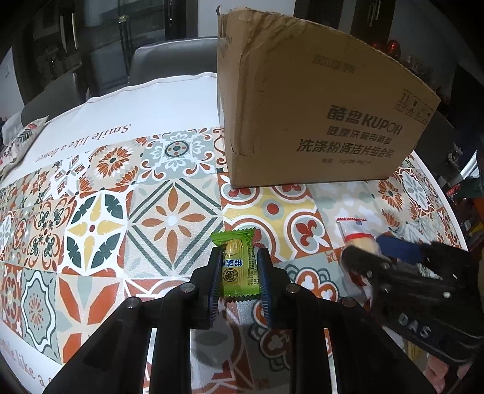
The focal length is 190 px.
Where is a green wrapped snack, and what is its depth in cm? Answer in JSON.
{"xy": [238, 267], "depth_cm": 11.1}
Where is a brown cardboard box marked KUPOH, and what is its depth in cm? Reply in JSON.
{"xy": [318, 100], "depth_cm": 10.1}
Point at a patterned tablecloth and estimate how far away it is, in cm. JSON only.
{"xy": [151, 218], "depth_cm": 15.4}
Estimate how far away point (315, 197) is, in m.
0.179
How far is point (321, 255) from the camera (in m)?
0.144
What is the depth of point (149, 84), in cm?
35.9
